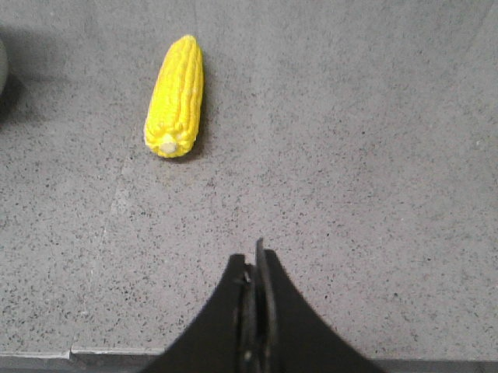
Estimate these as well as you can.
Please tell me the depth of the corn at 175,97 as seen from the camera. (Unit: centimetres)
35.2
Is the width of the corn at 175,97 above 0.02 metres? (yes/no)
Yes
